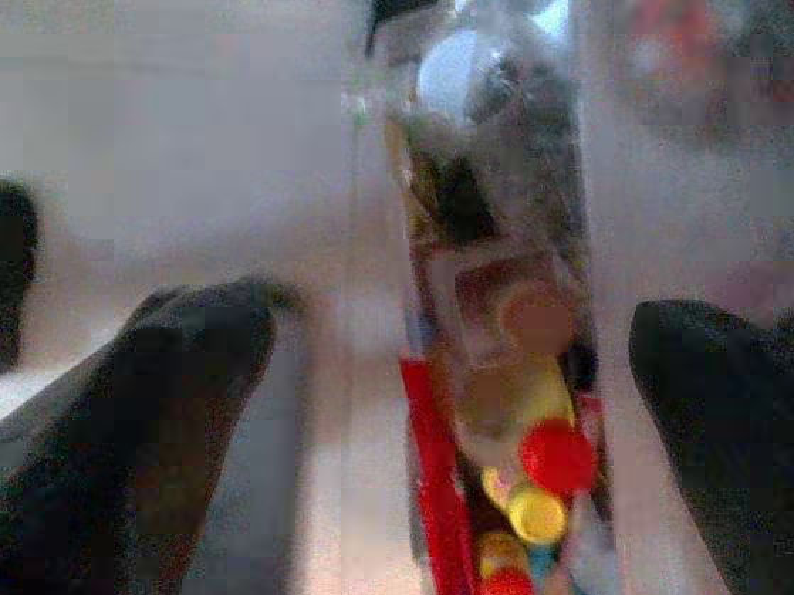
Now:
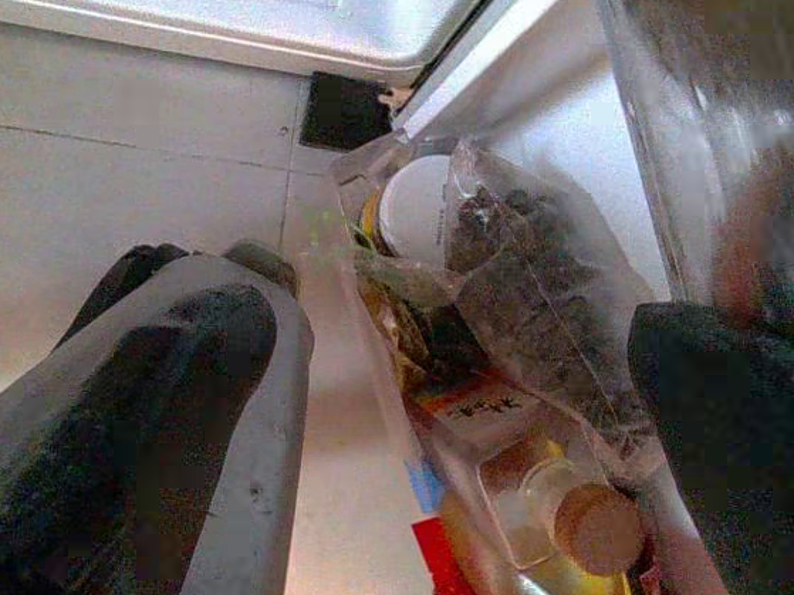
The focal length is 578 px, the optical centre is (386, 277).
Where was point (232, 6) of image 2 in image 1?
out of view
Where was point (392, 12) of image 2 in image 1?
out of view
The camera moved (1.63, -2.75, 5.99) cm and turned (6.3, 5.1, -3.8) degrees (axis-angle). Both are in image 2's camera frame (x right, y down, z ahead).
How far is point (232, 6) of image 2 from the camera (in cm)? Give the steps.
Match in image 1: out of view, so can't triangulate
Depth ≈ 50.1 cm
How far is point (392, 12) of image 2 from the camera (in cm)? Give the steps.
Match in image 1: out of view, so can't triangulate
Depth ≈ 52.4 cm
